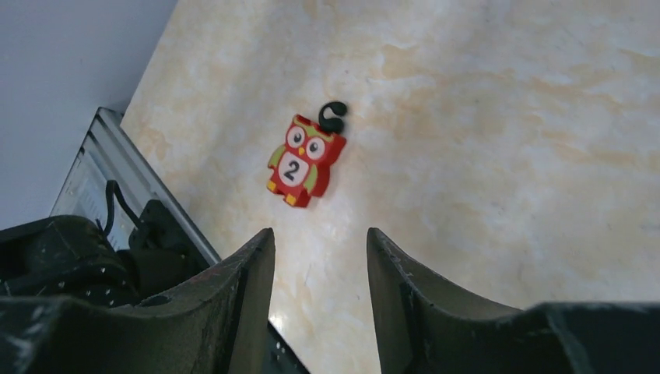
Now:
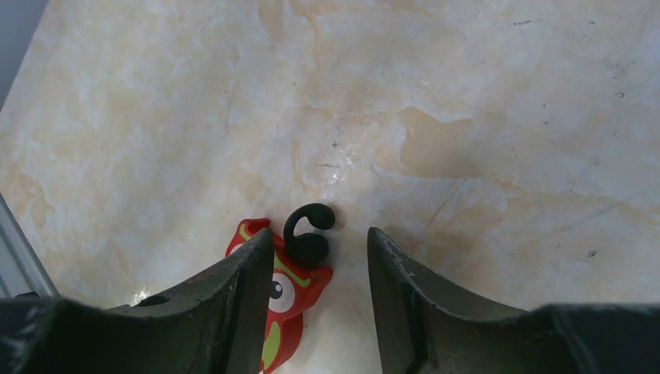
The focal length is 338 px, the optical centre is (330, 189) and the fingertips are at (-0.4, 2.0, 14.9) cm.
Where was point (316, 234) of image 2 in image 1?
[337, 118]
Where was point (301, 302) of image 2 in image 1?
[329, 153]
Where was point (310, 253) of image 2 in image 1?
[334, 124]
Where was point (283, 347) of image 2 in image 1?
[318, 183]
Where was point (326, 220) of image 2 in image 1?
[342, 109]
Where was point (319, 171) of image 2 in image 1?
[338, 87]
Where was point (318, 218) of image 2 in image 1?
[337, 108]
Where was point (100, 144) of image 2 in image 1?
[204, 99]
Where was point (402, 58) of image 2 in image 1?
[381, 18]
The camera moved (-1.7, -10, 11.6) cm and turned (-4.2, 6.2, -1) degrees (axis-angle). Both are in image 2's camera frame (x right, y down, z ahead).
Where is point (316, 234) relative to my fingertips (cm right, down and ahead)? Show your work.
Same point in image 1: (337, 118)
Lens distortion: small
With the camera's turn undone = (337, 118) rotated by (4.2, -6.2, 1) degrees = (302, 91)
Parallax in y = 91 - 234 = -143 px
Pixels from centre = 91 - 189 = -98 px
Depth = (focal length * move down - pixels from centre * move ahead) / parallax = (338 * (-10) - (-98) * 11.6) / (-143) = (-3380 - (-1136.8)) / (-143) = -2243.2 / (-143) = 15.7 cm
Right of the camera = (x - centre x) * depth / focal length = (316 - 330) * 15.7 / 338 = -0.7 cm
Down from the camera = (y - centre y) * depth / focal length = (234 - 189) * 15.7 / 338 = 2.1 cm
Offset = (right, down, depth) - fingertips = (-0.7, 2.1, 15.7) - (-0.4, 2.0, 14.9) = (-0.3, 0.1, 0.8) cm
Would the fingertips close on that exact spot? yes
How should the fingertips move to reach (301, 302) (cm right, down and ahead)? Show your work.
Same point in image 1: (329, 153)
Lens distortion: small
With the camera's turn undone = (329, 153) rotated by (4.2, -6.2, 1) degrees = (293, 127)
Parallax in y = 127 - 302 = -175 px
Pixels from centre = 127 - 189 = -62 px
Depth = (focal length * move down - pixels from centre * move ahead) / parallax = (338 * (-10) - (-62) * 11.6) / (-175) = (-3380 - (-719.2)) / (-175) = -2660.8 / (-175) = 15.2 cm
Right of the camera = (x - centre x) * depth / focal length = (301 - 330) * 15.2 / 338 = -1.3 cm
Down from the camera = (y - centre y) * depth / focal length = (302 - 189) * 15.2 / 338 = 5.1 cm
Offset = (right, down, depth) - fingertips = (-1.3, 5.1, 15.2) - (-0.4, 2.0, 14.9) = (-0.9, 3.1, 0.3) cm
Would the fingertips close on that exact spot? no
